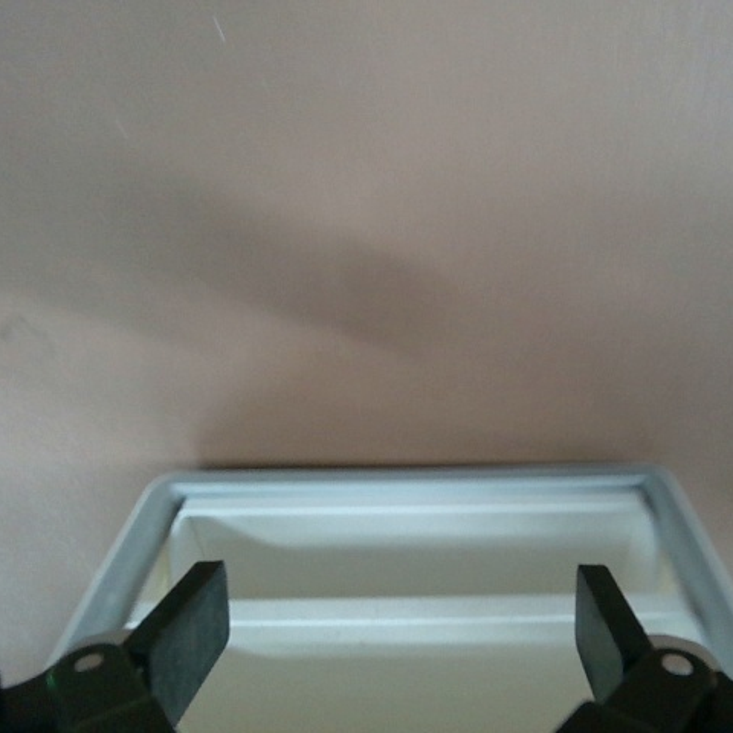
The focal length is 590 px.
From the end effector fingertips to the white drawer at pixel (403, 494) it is 154 millimetres.
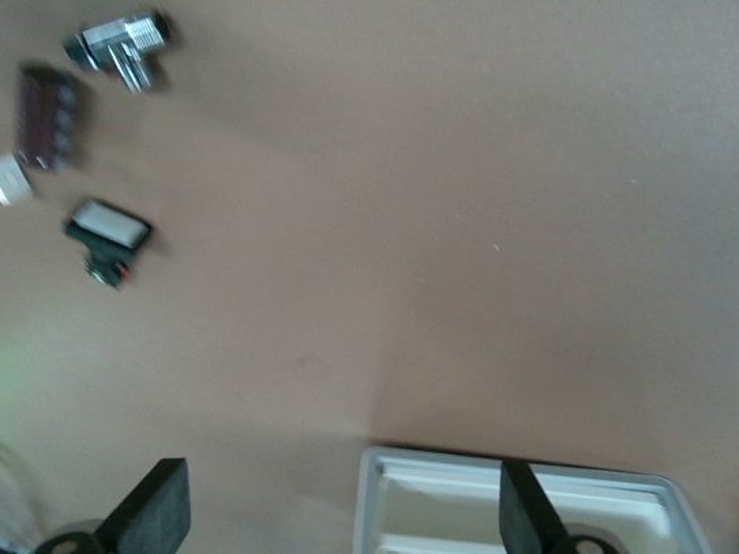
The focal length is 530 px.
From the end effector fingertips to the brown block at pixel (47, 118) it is 305 millimetres.
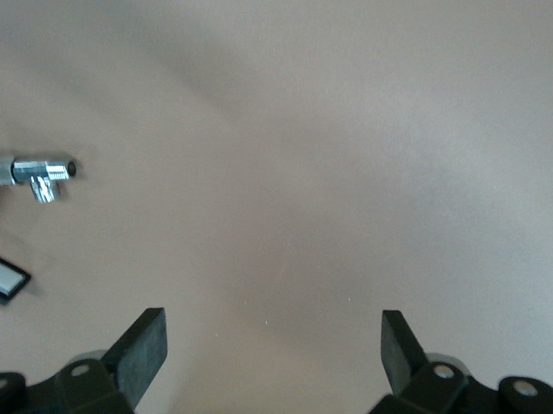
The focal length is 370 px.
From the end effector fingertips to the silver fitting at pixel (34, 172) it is 272 millimetres.
